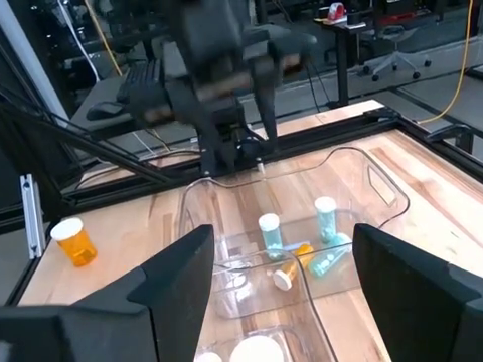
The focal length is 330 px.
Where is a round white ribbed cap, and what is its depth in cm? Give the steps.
Position in the image: (258, 348)
Endpoints: (234, 348), (280, 348)
Apparent size = 280 - 234 = 46 px
Actual size ~ 3.9 cm
Distance from the camera = focal length * actual size / apparent size = 330 * 3.9 / 46 = 28.0 cm
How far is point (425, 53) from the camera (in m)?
3.496
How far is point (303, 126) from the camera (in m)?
0.807
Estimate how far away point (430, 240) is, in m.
0.430
